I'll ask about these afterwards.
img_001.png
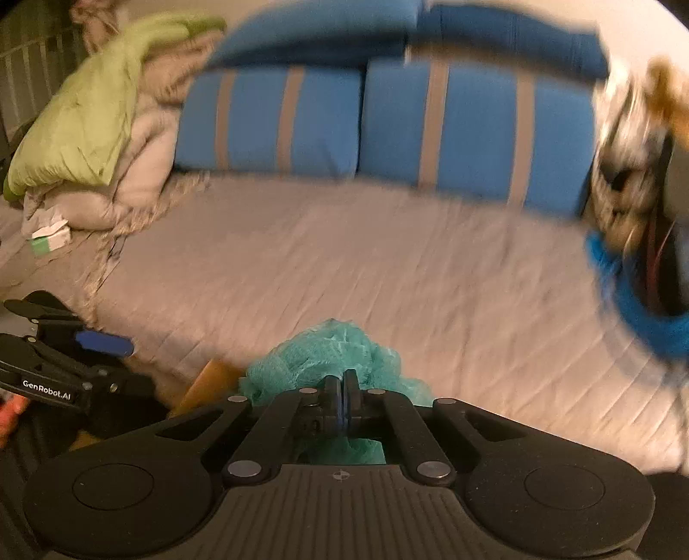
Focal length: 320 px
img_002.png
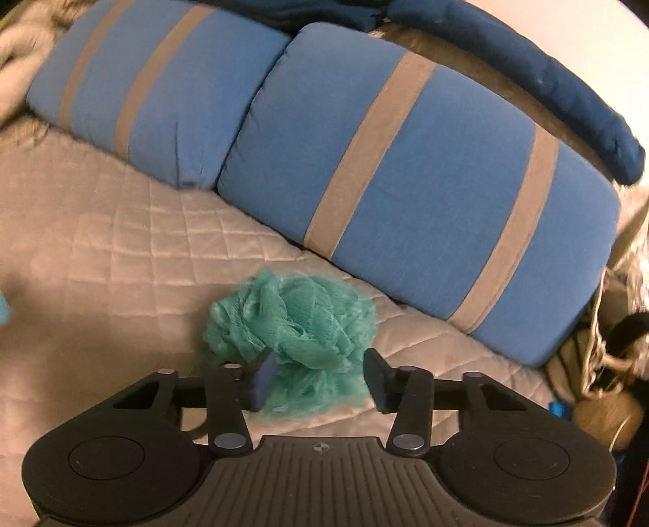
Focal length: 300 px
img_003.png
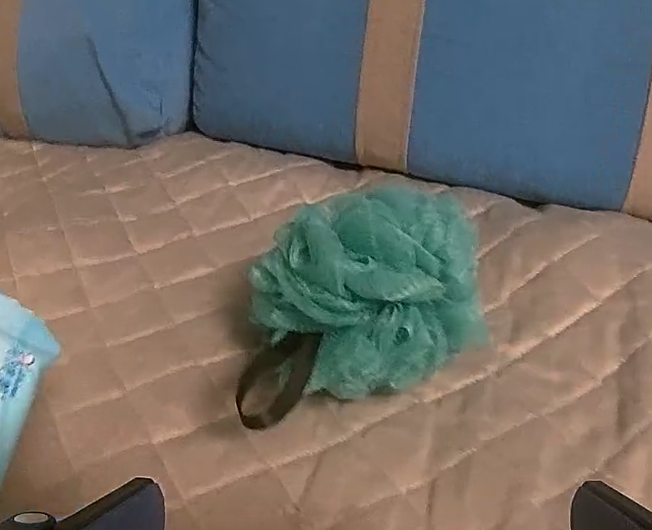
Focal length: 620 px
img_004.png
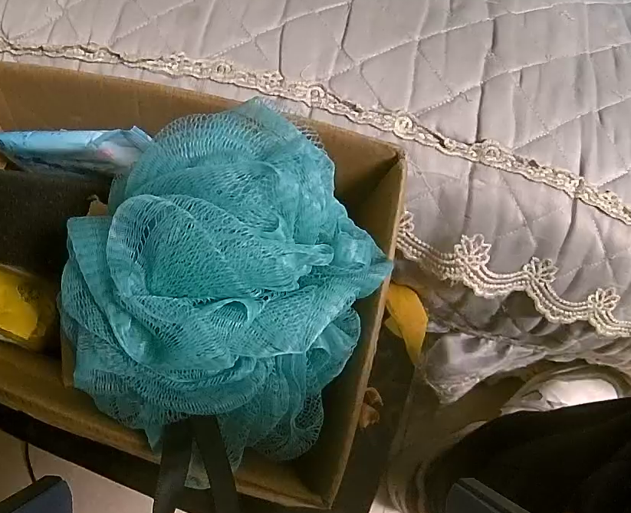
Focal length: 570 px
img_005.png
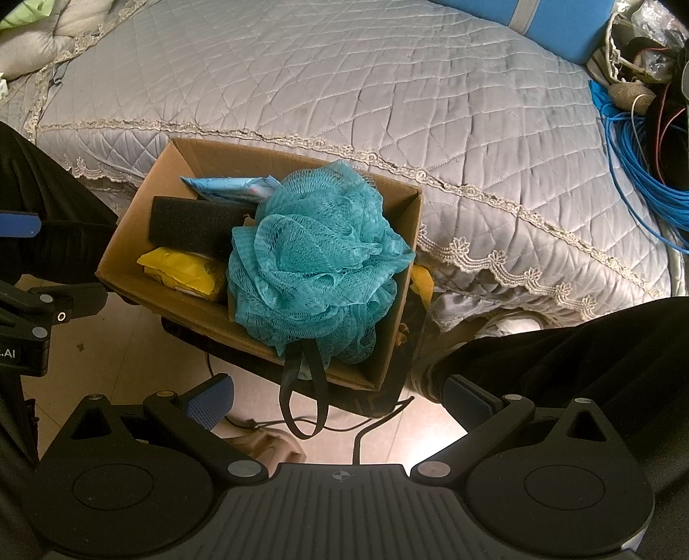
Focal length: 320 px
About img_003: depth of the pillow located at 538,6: 399 mm
